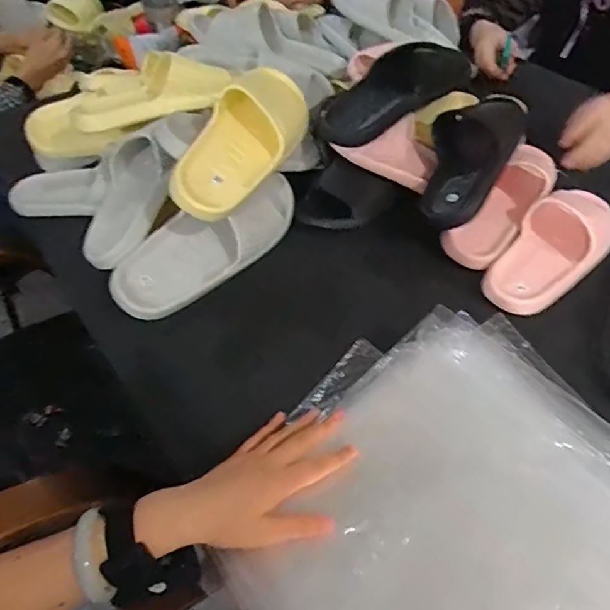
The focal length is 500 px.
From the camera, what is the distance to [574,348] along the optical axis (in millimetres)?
546

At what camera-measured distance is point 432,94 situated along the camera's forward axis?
710mm

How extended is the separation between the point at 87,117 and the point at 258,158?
281 millimetres

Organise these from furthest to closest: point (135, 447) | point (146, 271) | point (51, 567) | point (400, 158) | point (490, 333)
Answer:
point (135, 447) → point (400, 158) → point (146, 271) → point (490, 333) → point (51, 567)

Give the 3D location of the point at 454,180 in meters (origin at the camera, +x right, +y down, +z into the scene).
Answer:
(0.198, -0.164, 0.655)

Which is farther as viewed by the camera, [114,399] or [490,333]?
[114,399]

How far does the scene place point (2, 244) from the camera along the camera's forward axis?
962mm

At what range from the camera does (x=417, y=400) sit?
1.588 feet

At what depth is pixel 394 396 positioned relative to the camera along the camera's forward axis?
1.609ft

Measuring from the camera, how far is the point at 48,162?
857 mm

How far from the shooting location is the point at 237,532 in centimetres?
41.5

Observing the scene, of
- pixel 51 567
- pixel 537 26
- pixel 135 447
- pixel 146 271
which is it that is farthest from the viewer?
pixel 537 26

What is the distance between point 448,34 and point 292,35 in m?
0.34

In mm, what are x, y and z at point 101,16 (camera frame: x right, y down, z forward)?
(-506, -722, 1322)

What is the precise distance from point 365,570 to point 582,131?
0.66 meters

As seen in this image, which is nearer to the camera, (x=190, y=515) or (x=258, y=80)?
(x=190, y=515)

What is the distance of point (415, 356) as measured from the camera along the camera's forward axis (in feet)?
1.67

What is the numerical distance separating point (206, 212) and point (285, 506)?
34.0 centimetres

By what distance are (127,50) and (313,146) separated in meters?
0.60

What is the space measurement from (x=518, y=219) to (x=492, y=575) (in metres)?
0.46

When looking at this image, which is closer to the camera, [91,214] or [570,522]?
[570,522]

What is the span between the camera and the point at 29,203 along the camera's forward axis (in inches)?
31.21

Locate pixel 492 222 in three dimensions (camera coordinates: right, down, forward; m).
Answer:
(0.255, -0.112, 0.670)
